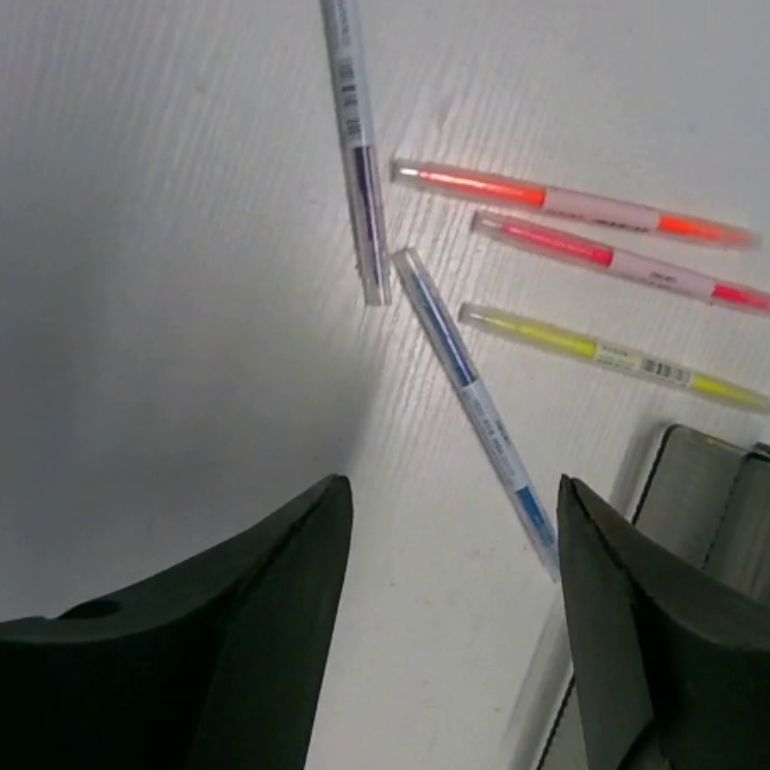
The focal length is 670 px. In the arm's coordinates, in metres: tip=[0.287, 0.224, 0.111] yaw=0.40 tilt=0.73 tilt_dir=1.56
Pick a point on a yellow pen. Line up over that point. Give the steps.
Yellow pen: at (550, 338)
Spot straight below the gripper: (370, 399)
Error right in the picture ~ 0.069 m
Error up in the picture ~ 0.021 m
Picture right, in the arm's axes = (cos(yaw), sin(yaw)) = (cos(0.40), sin(0.40)) = (0.921, 0.389)
Picture up, in the arm's axes = (-sin(yaw), cos(yaw)) = (-0.389, 0.921)
Move = error right * picture right + error up * picture up = 0.069 * (0.921, 0.389) + 0.021 * (-0.389, 0.921) = (0.055, 0.046) m
Goal = tip + move = (0.287, 0.224) + (0.055, 0.046) = (0.342, 0.270) m
Length of the move = sqrt(0.055**2 + 0.046**2) = 0.072 m
Lined up before moving (within 0.02 m)? 0.072 >= 0.02, so no
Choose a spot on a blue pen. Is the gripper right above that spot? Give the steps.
Blue pen: at (436, 321)
Spot straight below the gripper: (370, 399)
Error right in the picture ~ 0.024 m
Error up in the picture ~ 0.029 m
Picture right, in the arm's axes = (cos(yaw), sin(yaw)) = (cos(0.40), sin(0.40)) = (0.921, 0.389)
Picture up, in the arm's axes = (-sin(yaw), cos(yaw)) = (-0.389, 0.921)
Move = error right * picture right + error up * picture up = 0.024 * (0.921, 0.389) + 0.029 * (-0.389, 0.921) = (0.011, 0.036) m
Goal = tip + move = (0.287, 0.224) + (0.011, 0.036) = (0.298, 0.260) m
Length of the move = sqrt(0.011**2 + 0.036**2) = 0.038 m
Lined up (within 0.02 m)? 0.038 >= 0.02, so no
